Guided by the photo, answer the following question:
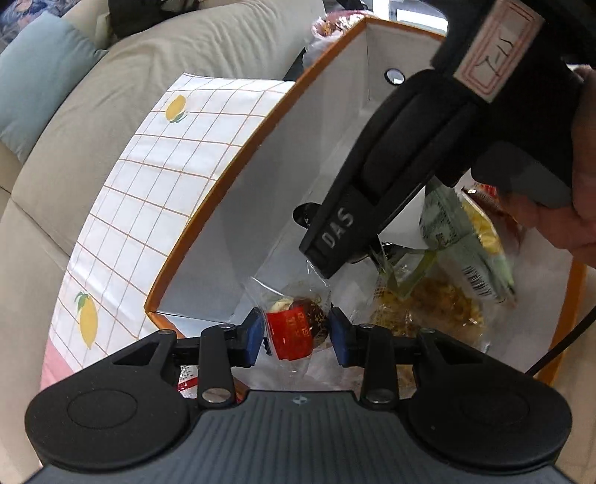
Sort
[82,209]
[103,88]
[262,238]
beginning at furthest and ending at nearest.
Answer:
[103,88] > [82,209] > [262,238]

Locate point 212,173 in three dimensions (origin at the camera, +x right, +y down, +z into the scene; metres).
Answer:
(-0.099, -0.086, 0.297)

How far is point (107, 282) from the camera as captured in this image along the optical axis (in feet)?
0.947

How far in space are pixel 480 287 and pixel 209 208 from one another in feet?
0.559

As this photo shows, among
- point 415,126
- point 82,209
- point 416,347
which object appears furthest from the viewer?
point 82,209

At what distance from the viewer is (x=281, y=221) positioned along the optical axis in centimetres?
24.0

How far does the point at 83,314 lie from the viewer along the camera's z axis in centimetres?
28.4

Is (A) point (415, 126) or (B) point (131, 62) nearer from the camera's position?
(A) point (415, 126)

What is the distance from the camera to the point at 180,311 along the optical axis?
164 mm

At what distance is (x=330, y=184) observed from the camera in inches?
10.17

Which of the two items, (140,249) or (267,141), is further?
(140,249)

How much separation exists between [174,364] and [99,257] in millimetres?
321

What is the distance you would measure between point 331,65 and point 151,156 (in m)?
0.280

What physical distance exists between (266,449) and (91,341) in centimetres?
35.5

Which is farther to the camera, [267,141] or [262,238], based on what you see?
[262,238]

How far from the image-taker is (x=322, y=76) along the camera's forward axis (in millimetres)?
180

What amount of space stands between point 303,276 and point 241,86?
0.292 metres

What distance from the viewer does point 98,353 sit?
262 millimetres

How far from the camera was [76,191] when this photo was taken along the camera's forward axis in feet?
1.204

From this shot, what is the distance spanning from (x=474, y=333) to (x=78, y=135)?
27.85 inches

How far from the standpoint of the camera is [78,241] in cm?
32.7

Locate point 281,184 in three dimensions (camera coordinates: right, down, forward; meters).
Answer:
(-0.014, -0.049, 0.209)

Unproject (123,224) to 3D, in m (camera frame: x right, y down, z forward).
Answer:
(-0.230, -0.031, 0.309)
